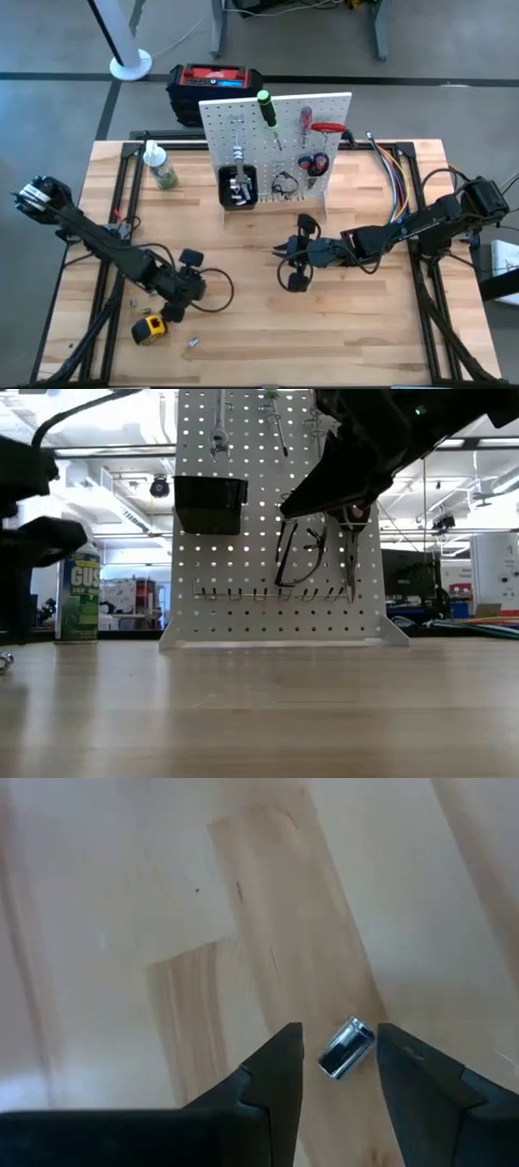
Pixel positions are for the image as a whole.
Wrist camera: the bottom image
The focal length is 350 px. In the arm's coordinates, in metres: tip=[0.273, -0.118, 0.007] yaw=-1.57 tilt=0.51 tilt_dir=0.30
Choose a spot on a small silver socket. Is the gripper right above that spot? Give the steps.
Small silver socket: pixel (346, 1049)
Spot straight below the gripper: (343, 1035)
Error right in the picture ≈ 0.001 m
Error up in the picture ≈ -0.005 m
Picture right, in the arm's axes = (cos(yaw), sin(yaw)) = (cos(-1.57), sin(-1.57)) = (0.001, -1.000)
Picture up, in the arm's axes = (-sin(yaw), cos(yaw)) = (1.000, 0.001)
Move = error right × picture right + error up × picture up = 0.001 × (0.001, -1.000) + (-0.005) × (1.000, 0.001) = (-0.005, -0.001) m
New position = tip + move = (0.273, -0.118) + (-0.005, -0.001) = (0.268, -0.119) m
Distance to move = √((-0.005)² + (-0.001)²) = 0.005 m
Lined up (within 0.02 m)? 0.005 < 0.02, so yes
